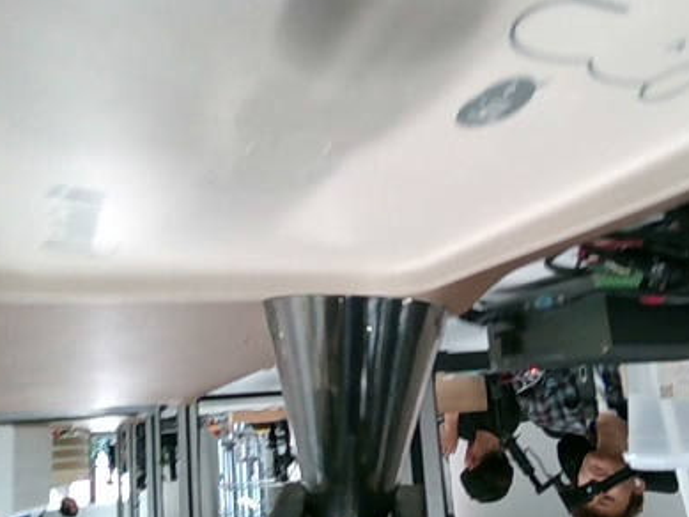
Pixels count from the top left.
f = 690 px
Prompt: What's the distance from my viewpoint to the shiny metal cup at x=349, y=392? Measure in meters. Format: JSON
Response: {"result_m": 0.130}

Prompt: At what distance from the camera does the point at x=549, y=144 appear? Measure in meters. Format: JSON
Response: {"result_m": 0.208}

Prompt: Looking at this photo, what's the depth of the point at x=151, y=236? Measure in meters. Format: JSON
Response: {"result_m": 0.276}

Prompt: How much more depth does the point at x=505, y=367 have than the point at x=94, y=29? Measure in meters. Format: JSON
Response: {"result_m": 0.396}

Prompt: Need depth of the point at x=523, y=158 from the camera. Measure in meters. Format: JSON
Response: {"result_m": 0.218}

